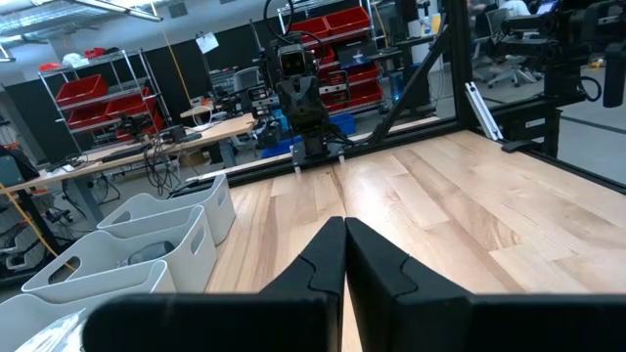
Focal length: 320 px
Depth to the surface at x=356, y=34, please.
Around 12.6 feet
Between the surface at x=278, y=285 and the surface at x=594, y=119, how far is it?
Around 11.8 feet
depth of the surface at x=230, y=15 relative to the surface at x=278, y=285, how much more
Around 13.7 feet
